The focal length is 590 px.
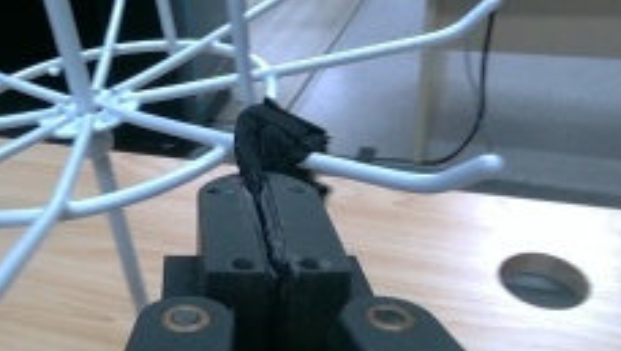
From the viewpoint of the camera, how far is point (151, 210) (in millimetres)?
449

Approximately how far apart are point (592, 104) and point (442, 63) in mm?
555

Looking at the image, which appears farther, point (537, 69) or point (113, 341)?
point (537, 69)

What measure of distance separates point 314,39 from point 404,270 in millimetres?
2099

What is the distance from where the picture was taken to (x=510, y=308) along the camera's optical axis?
14.36 inches

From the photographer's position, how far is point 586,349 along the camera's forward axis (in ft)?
1.118

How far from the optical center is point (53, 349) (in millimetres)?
334

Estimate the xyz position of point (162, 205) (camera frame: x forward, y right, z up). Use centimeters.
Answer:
(45.5, -11.7, -2.4)

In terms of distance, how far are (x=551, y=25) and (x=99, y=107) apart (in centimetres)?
138.0

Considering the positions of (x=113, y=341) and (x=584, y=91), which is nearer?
(x=113, y=341)

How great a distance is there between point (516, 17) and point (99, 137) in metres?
1.365

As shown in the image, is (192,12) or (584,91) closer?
(192,12)

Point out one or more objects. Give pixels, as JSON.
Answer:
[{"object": "lower-tier hook", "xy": [393, 172]}]

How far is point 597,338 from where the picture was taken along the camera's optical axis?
0.348m

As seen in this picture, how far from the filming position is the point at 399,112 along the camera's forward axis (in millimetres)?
1881

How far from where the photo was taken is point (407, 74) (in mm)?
2101

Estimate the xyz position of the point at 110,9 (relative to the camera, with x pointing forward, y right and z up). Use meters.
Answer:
(1.262, -0.441, 0.368)

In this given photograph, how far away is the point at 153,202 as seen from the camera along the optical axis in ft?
1.501
